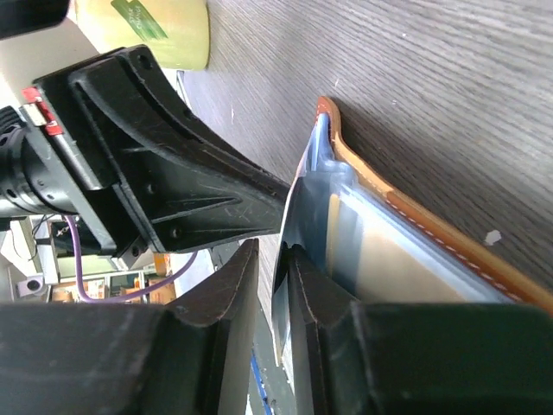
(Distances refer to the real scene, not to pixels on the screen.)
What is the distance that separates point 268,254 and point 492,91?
19.6 cm

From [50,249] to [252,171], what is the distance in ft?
2.71

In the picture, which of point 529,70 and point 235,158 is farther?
point 235,158

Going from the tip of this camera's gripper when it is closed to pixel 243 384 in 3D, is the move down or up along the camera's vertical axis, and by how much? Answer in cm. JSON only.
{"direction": "down", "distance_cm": 3.0}

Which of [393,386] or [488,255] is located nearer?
[393,386]

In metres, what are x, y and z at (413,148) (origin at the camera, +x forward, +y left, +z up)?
(0.121, -0.049, 0.021)

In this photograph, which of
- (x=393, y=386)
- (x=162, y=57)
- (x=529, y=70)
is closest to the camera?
(x=393, y=386)

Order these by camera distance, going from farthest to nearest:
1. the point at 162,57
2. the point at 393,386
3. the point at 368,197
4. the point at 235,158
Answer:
the point at 162,57
the point at 235,158
the point at 368,197
the point at 393,386

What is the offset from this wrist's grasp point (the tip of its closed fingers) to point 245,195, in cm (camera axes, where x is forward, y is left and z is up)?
(1.8, 1.3, 2.4)

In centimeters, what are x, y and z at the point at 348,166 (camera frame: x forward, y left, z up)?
(12.2, -2.6, 1.5)

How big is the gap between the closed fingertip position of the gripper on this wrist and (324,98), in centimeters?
7.8

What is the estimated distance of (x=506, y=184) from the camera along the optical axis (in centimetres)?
9.1

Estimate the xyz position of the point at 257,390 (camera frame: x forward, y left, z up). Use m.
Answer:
(0.303, 0.018, -0.165)

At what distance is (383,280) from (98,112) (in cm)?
13.5

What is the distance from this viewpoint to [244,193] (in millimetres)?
167

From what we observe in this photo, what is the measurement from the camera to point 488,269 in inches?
3.52

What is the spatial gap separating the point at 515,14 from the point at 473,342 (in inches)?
3.67

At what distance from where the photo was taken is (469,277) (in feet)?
0.29

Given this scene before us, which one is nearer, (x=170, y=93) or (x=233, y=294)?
(x=233, y=294)

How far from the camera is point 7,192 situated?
0.18 meters

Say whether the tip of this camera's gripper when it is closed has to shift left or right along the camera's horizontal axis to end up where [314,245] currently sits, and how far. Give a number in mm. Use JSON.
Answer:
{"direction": "right", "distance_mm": 18}

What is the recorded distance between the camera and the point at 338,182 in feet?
0.41

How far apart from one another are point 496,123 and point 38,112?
6.43 inches

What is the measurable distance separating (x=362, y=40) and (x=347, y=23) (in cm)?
1.5

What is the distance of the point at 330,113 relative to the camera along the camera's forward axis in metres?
0.16

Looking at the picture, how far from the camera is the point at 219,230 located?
186 mm

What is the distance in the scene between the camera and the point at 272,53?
9.18 inches
